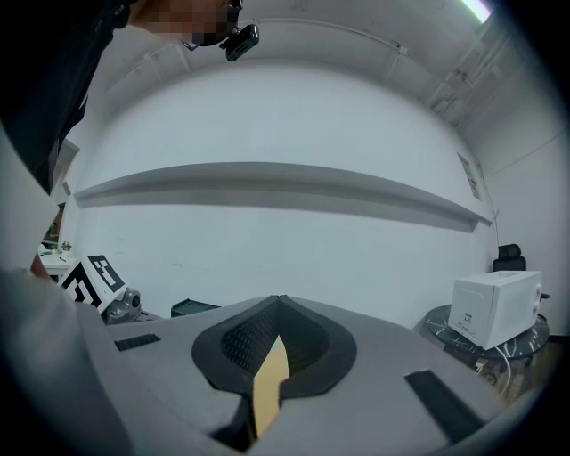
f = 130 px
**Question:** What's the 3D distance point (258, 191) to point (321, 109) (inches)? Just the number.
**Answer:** 24.1

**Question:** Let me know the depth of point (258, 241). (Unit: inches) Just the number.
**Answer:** 24.8

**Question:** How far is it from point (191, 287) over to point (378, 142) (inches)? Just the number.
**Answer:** 50.1

